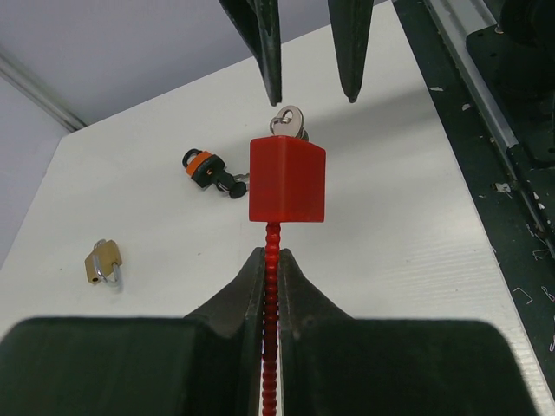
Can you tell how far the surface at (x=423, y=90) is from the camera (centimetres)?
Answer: 39.0
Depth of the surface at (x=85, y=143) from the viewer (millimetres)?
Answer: 669
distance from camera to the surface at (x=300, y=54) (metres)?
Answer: 0.527
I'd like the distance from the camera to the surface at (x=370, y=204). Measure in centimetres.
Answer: 34.3
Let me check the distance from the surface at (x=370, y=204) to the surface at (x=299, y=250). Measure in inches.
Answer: 3.4
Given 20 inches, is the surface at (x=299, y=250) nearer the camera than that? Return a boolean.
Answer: True
